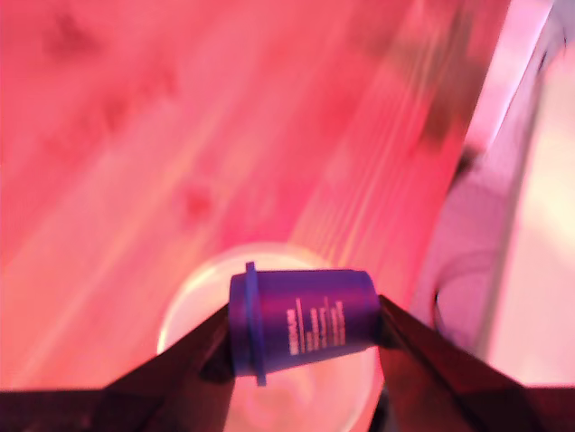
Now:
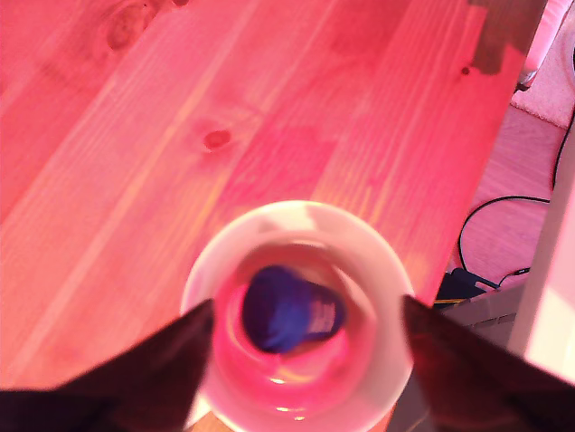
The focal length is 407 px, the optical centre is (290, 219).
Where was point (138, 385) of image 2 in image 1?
on the gripper
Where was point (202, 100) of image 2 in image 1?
[185, 172]
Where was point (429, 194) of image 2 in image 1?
[386, 253]
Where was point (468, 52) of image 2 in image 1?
[414, 135]
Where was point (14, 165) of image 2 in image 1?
[10, 227]
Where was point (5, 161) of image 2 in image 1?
[2, 224]
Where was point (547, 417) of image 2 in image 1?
on the gripper
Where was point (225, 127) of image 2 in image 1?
[205, 195]
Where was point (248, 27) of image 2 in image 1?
[227, 113]
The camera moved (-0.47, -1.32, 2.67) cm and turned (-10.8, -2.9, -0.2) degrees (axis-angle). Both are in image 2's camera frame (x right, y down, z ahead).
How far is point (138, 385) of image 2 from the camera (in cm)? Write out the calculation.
In image 1: it moves with the camera, so can't triangulate
Estimated depth ~ 8.2 cm
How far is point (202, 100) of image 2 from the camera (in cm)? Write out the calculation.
In image 1: (185, 172)
Lens distortion: small
Corrected for the turn = (185, 172) rotated by (10.8, 2.9, 0.2) degrees = (203, 92)
Parallax in y = 92 - 100 = -8 px, too small to triangulate
Estimated depth ~ 24.6 cm
